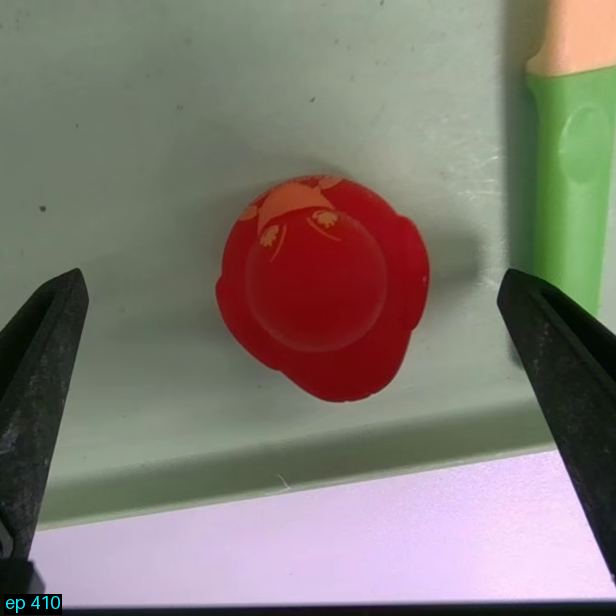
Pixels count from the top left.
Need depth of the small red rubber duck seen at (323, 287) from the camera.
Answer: The depth is 10.1 centimetres.
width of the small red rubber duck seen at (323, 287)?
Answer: I'd estimate 4.8 centimetres.
